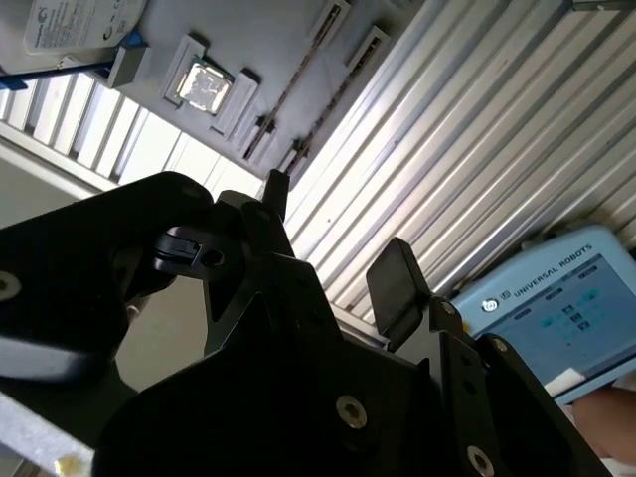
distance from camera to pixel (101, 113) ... 13 inches
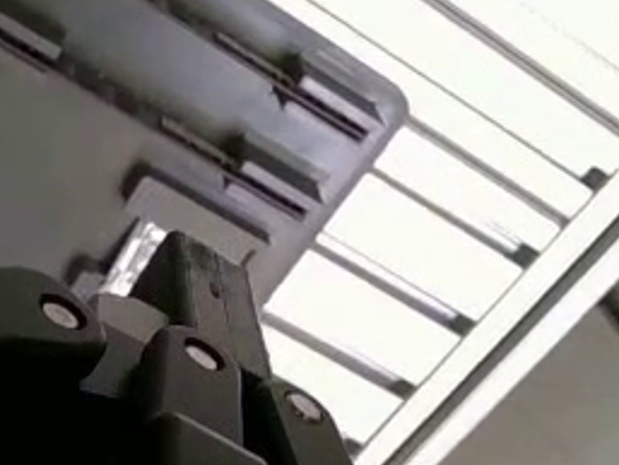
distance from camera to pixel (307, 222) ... 15 inches
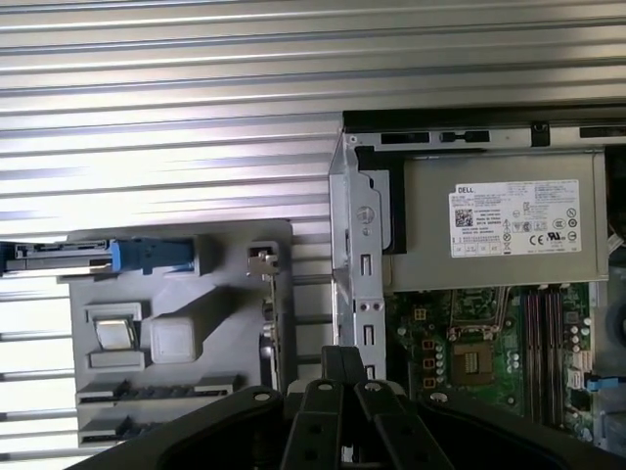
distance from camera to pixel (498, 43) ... 15 inches
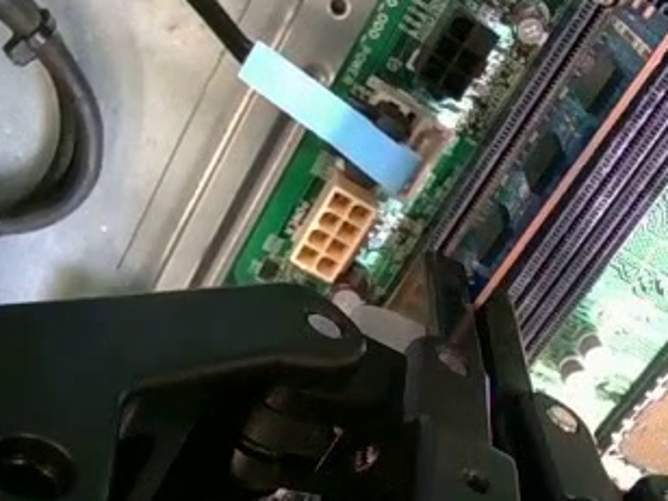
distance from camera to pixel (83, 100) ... 7 inches
